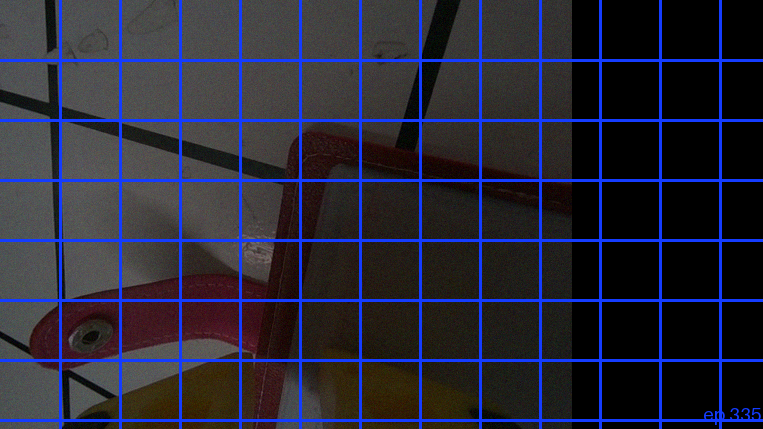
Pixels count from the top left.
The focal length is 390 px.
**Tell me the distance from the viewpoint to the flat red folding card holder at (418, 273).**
7.9 cm.

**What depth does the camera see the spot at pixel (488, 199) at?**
7.3 cm.

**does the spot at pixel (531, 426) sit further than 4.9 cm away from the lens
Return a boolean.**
True

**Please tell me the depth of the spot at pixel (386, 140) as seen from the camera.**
8.2 cm.

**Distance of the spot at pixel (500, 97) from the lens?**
7.2 cm.

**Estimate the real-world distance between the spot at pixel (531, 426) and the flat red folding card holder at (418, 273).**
3.8 cm.

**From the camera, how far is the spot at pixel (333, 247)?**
8.5 cm.

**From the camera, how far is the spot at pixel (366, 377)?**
7.4 cm.

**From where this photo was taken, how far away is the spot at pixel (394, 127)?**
8.0 cm.

